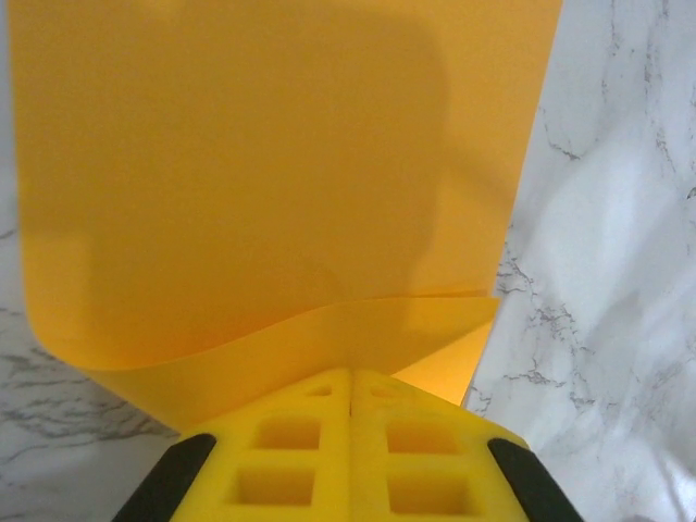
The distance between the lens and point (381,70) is 76 mm.
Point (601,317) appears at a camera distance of 168 mm.
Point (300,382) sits 82 mm from the camera.
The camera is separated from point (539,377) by 149 mm.
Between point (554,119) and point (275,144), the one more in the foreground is point (275,144).
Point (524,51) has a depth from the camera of 98 mm.
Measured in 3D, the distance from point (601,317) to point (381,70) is 144 mm.
